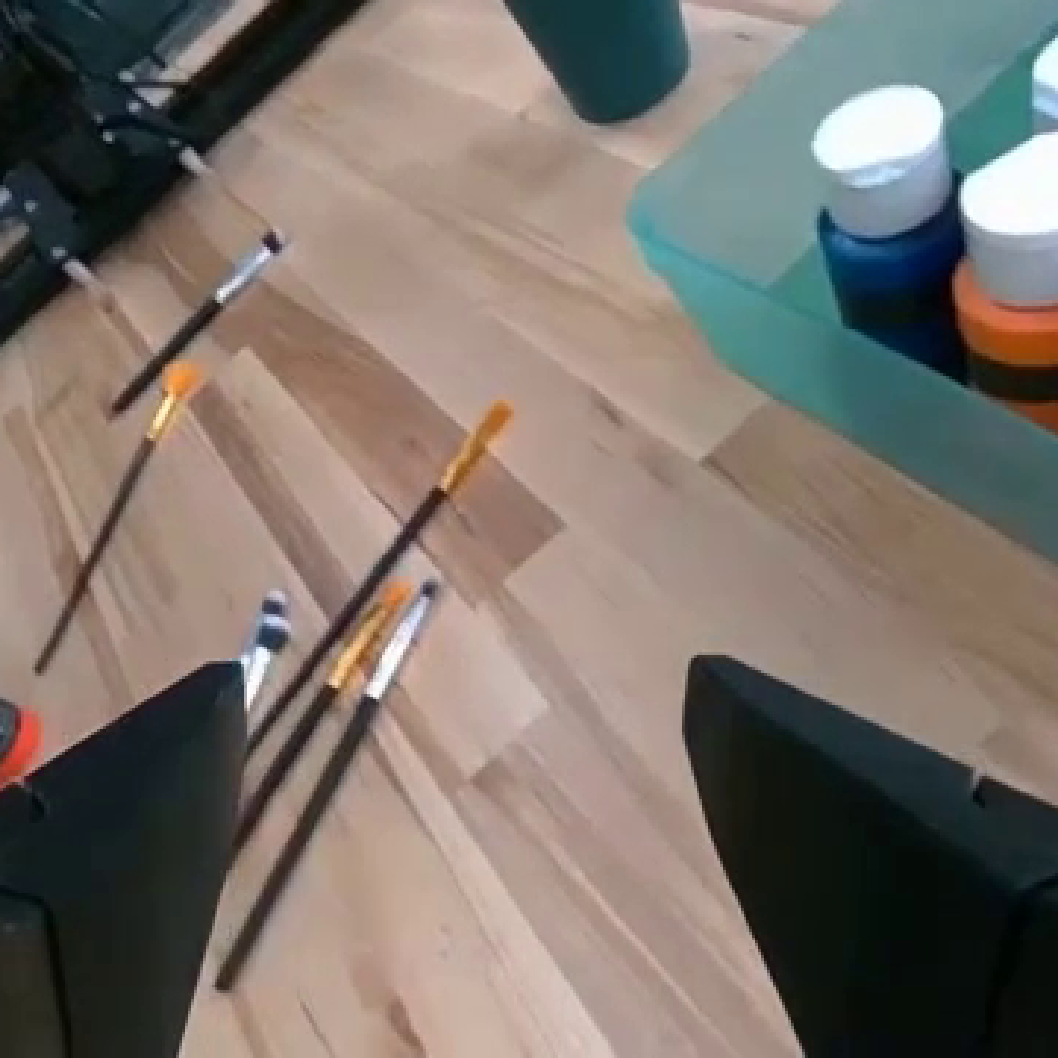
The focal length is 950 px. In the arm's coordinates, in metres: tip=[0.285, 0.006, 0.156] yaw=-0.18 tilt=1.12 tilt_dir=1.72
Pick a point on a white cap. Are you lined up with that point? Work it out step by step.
White cap: at (880, 145)
Going straight down, the gripper lands at: (838, 973)
Offset right in the picture: about 0.071 m
Offset up in the picture: about 0.139 m
Picture right, in the arm's axes = (cos(yaw), sin(yaw)) = (cos(-0.18), sin(-0.18)) = (0.984, -0.179)
Picture up, in the arm's axes = (-sin(yaw), cos(yaw)) = (0.179, 0.984)
Move = offset right * picture right + offset up * picture up = 0.071 * (0.984, -0.179) + 0.139 * (0.179, 0.984) = (0.095, 0.124) m
Goal = tip + move = (0.285, 0.006) + (0.095, 0.124) = (0.380, 0.130) m
Distance to move = sqrt(0.095^2 + 0.124^2) = 0.156 m
Lined up (within 0.02 m)? 0.156 >= 0.02, so no
